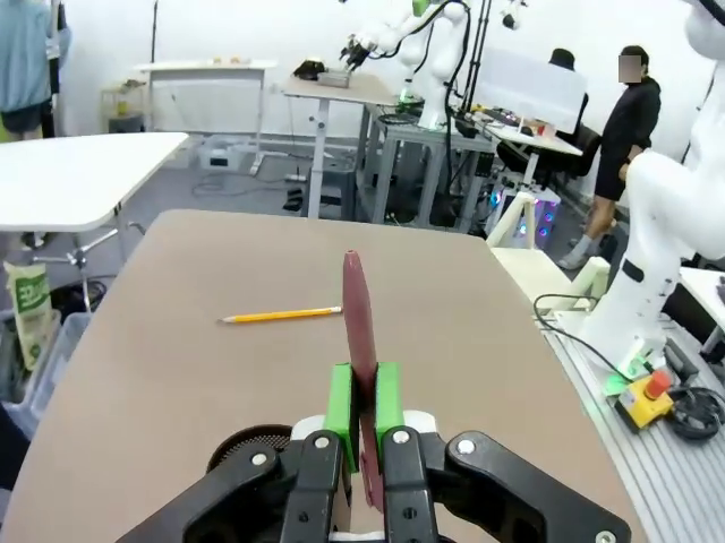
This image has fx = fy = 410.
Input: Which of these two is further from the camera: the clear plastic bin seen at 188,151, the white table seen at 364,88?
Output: The farther one is the clear plastic bin.
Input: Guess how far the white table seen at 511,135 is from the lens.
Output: It's roughly 87.2 inches from the lens.
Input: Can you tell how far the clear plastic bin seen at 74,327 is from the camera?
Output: It's 56.6 inches away.
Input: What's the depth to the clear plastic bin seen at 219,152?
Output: The depth is 130.5 inches.
